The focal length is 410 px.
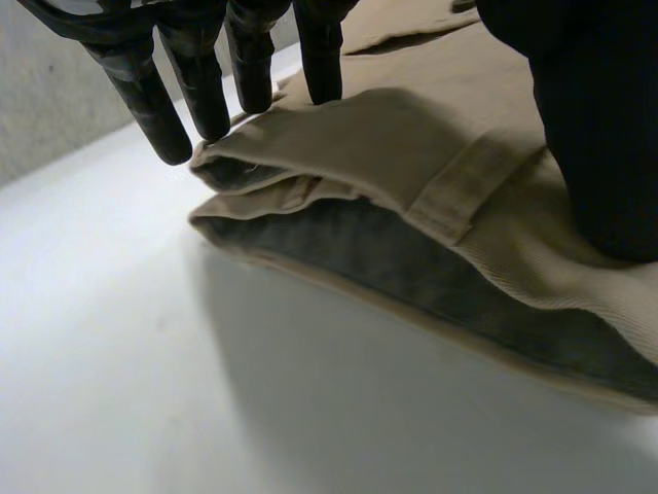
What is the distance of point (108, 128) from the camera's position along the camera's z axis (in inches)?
22.45

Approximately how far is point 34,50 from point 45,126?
9.2cm

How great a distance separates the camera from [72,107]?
1.787 ft

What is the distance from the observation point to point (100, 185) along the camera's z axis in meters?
0.46

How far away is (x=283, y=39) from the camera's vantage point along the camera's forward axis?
61.5cm

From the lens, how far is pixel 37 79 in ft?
1.70

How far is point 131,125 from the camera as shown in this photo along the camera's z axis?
57.4 cm

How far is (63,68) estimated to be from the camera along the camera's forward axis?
523 mm

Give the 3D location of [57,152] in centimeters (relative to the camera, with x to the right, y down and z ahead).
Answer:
(-38.1, -13.6, 55.8)

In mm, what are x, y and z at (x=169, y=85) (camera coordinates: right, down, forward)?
(-232, -238, 579)

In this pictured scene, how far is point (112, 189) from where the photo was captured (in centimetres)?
44.5

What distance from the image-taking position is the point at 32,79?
0.52m

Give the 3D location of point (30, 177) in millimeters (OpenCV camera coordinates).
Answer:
(-394, -96, 526)
